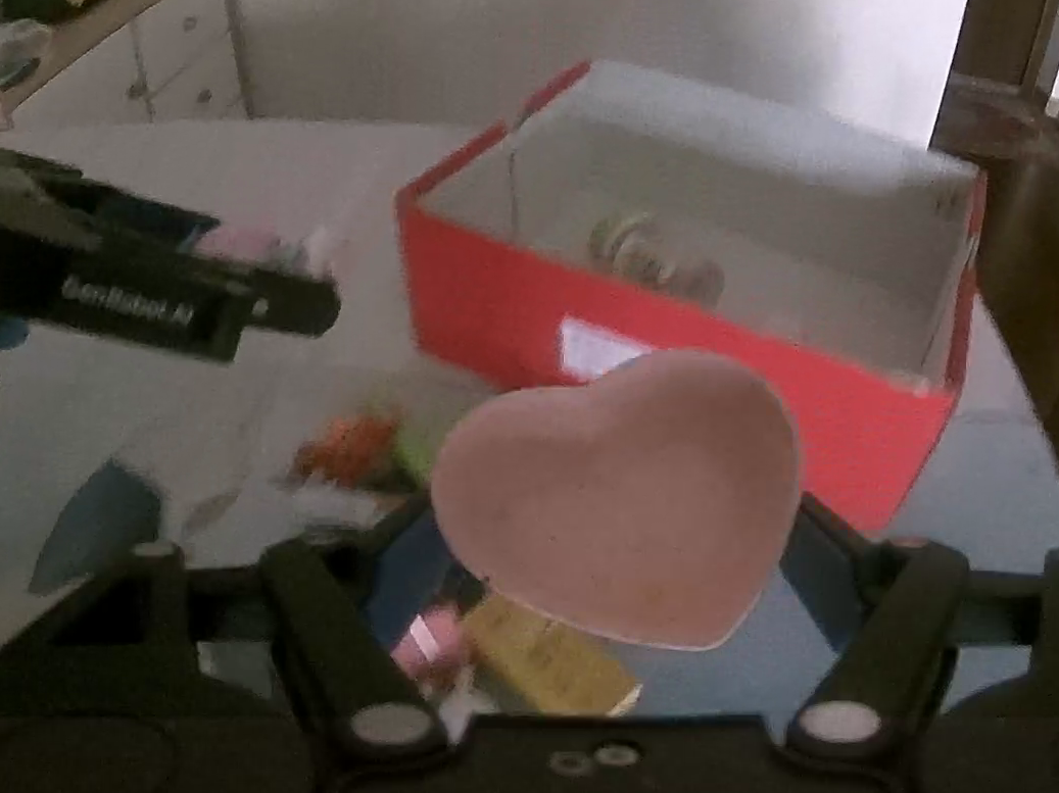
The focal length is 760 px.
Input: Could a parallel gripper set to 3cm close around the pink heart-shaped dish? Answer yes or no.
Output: No.
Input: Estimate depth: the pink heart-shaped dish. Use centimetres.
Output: 13.0cm.
